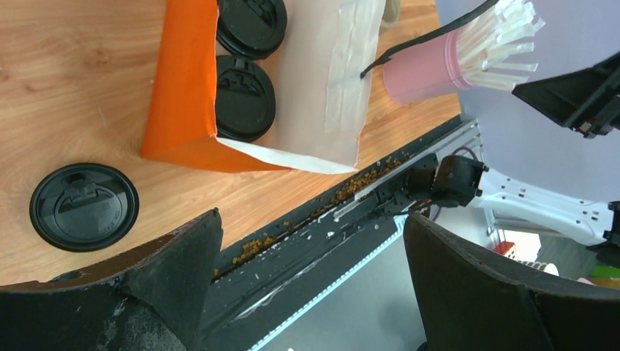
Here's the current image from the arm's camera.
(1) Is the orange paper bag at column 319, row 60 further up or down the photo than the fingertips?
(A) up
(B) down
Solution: A
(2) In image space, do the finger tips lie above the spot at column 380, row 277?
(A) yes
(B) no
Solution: A
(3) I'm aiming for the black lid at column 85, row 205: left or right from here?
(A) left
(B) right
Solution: A
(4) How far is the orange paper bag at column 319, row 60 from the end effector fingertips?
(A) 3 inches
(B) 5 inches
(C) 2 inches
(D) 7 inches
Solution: D
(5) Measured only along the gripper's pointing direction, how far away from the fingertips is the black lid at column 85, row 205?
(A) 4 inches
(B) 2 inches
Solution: A
